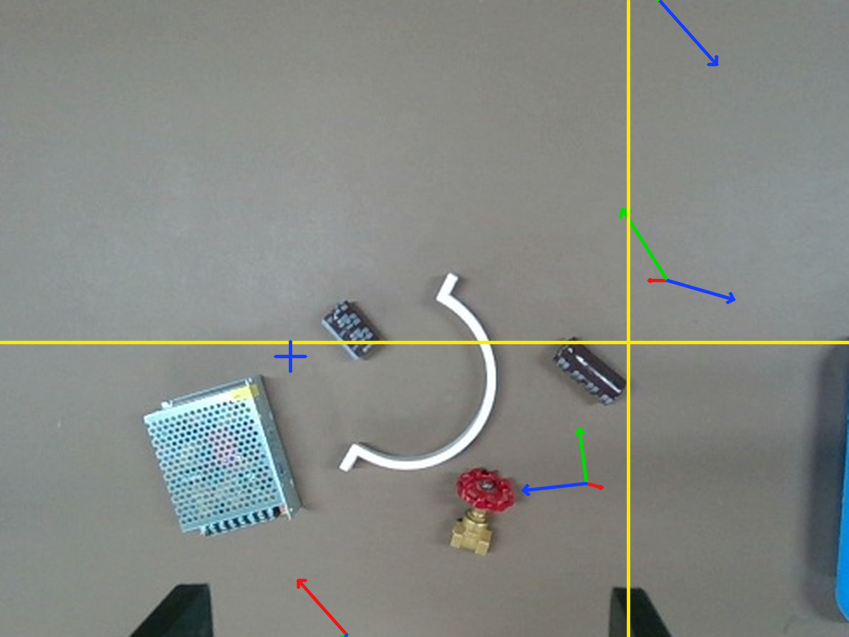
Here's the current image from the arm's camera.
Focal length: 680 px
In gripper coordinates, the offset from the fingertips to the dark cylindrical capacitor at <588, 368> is 5.0 inches right, 1.0 inches up and 16.7 inches forward.
